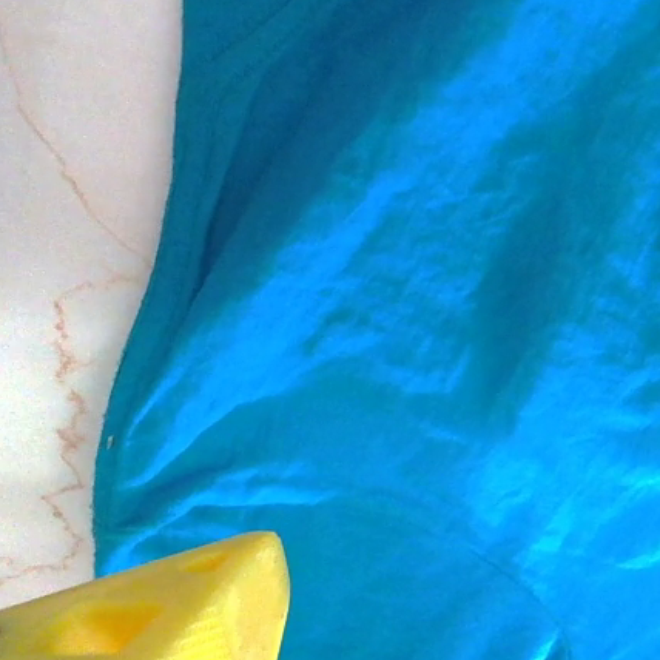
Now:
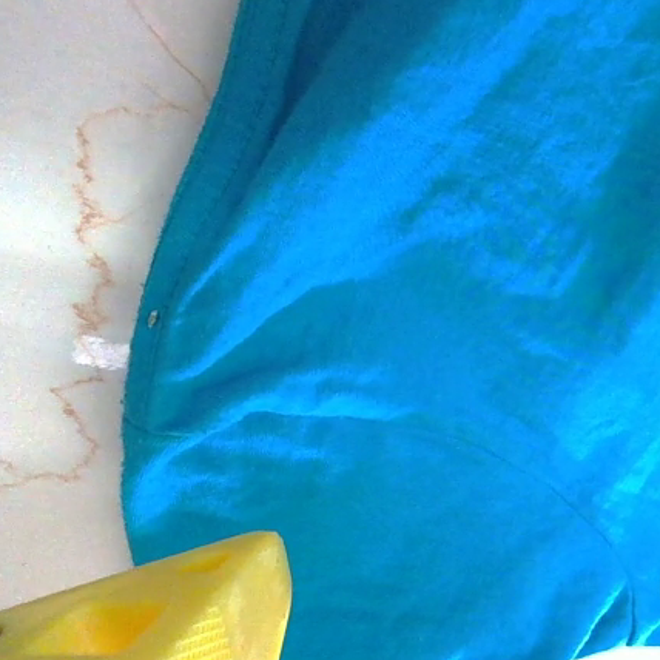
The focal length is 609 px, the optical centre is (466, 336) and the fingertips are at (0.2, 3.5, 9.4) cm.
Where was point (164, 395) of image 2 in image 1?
[121, 499]
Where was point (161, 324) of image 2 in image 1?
[115, 446]
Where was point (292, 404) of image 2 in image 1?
[228, 497]
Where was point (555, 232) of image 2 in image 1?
[438, 341]
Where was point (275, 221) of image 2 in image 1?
[195, 364]
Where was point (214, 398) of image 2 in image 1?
[163, 498]
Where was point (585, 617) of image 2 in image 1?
out of view
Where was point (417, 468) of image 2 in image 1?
[346, 541]
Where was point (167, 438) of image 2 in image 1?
[127, 533]
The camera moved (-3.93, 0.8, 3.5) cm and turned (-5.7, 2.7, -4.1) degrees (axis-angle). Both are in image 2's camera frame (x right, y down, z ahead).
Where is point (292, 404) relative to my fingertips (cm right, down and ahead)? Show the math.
In image 1: (228, 497)
Lens distortion: small
Without the rotation = (228, 497) rotated by (5.7, -2.7, 4.1) degrees = (191, 418)
Parallax in x = 191 - 292 = -101 px
Pixels from centre = 191 - 466 = -275 px
Depth = (focal length · move right - pixels from centre · move ahead) / parallax = (609 · (-3.93) - (-275) · 3.5) / (-101) = (-2393.37 - (-962.5)) / (-101) = -1430.87 / (-101) = 14.2 cm
Right of the camera = (x - centre x) · depth / focal length = (292 - 466) · 14.2 / 609 = -4.1 cm
Down from the camera = (y - centre y) · depth / focal length = (404 - 336) · 14.2 / 609 = 1.6 cm
Offset = (right, down, depth) - fingertips = (-4.1, 1.6, 14.2) - (0.2, 3.5, 9.4) = (-4.3, -1.9, 4.8) cm
Is that point where the fingertips would close? no
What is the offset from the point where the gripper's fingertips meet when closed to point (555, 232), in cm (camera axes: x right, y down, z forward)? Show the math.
In image 1: (438, 341)
Lens distortion: small
Without the rotation = (438, 341) rotated by (5.7, -2.7, 4.1) degrees = (411, 277)
Parallax in x = 411 - 555 = -144 px
Pixels from centre = 411 - 466 = -55 px
Depth = (focal length · move right - pixels from centre · move ahead) / parallax = (609 · (-3.93) - (-55) · 3.5) / (-144) = (-2393.37 - (-192.5)) / (-144) = -2200.87 / (-144) = 15.3 cm
Right of the camera = (x - centre x) · depth / focal length = (555 - 466) · 15.3 / 609 = 2.2 cm
Down from the camera = (y - centre y) · depth / focal length = (232 - 336) · 15.3 / 609 = -2.6 cm
Offset = (right, down, depth) - fingertips = (2.2, -2.6, 15.3) - (0.2, 3.5, 9.4) = (2.0, -6.1, 5.9) cm
Is that point where the fingertips would close? no
